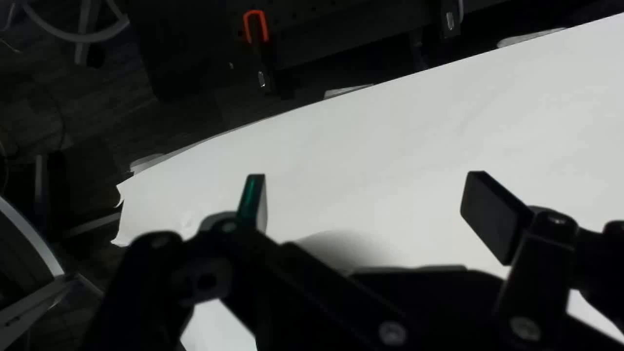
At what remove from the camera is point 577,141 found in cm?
38.5

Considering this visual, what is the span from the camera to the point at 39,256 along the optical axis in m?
1.241

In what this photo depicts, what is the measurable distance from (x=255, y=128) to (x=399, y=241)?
8.90 inches

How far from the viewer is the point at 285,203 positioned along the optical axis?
1.491 ft

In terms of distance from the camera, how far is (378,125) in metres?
0.419

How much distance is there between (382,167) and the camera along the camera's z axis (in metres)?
0.425

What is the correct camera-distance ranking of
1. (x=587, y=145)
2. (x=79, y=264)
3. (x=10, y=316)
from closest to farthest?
(x=587, y=145) → (x=10, y=316) → (x=79, y=264)

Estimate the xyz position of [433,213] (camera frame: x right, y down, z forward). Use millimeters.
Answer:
(140, 42, 420)

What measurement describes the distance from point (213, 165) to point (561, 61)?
0.413 metres

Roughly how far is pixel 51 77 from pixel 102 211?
565 millimetres

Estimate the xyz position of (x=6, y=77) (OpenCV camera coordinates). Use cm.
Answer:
(-125.4, -40.5, 145.9)

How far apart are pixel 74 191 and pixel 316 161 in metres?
1.456

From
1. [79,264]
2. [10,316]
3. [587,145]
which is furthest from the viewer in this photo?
[79,264]

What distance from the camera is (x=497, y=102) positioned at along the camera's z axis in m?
0.392

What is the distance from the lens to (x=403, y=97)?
0.409m

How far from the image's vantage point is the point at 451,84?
398mm

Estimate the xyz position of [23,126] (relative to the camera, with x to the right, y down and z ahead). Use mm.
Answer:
(-1206, -210, 1485)

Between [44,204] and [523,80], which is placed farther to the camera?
[44,204]

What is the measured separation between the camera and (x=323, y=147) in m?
0.435

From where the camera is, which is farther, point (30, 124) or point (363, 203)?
point (30, 124)

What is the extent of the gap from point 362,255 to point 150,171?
299 millimetres

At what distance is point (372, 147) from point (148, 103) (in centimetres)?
119.0

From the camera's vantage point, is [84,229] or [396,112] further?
[84,229]
